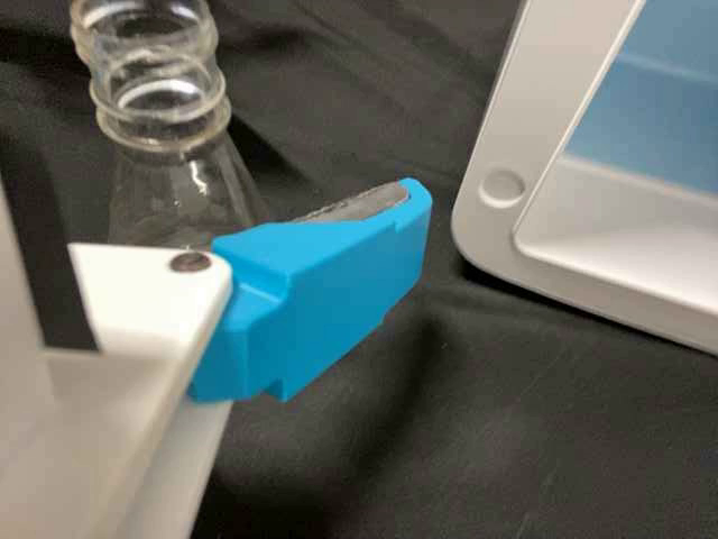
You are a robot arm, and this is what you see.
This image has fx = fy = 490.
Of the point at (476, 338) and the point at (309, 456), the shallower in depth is the point at (309, 456).
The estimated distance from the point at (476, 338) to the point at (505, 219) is 5.9 centimetres.
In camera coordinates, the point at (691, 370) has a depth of 23.7 centimetres.
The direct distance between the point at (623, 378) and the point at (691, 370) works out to 3.6 centimetres.
